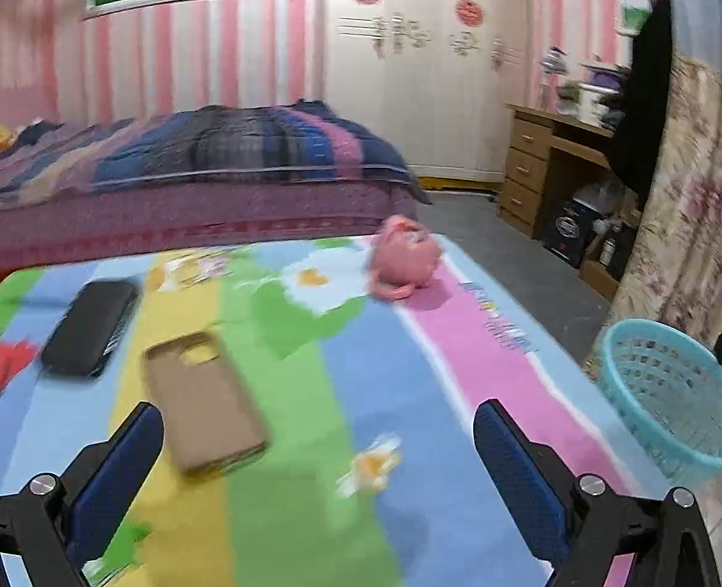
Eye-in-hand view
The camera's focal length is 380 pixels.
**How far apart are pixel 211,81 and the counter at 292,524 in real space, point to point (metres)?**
3.11

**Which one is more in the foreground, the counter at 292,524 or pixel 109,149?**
counter at 292,524

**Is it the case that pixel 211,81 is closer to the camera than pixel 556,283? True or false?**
false

